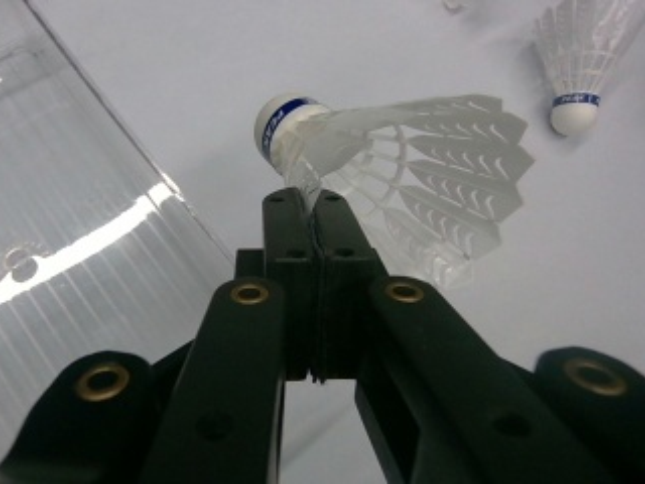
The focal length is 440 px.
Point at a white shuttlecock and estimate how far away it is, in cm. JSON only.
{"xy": [585, 31], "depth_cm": 27.5}
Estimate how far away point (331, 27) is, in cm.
30.8
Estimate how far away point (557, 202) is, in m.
0.28
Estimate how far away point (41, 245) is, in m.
0.24
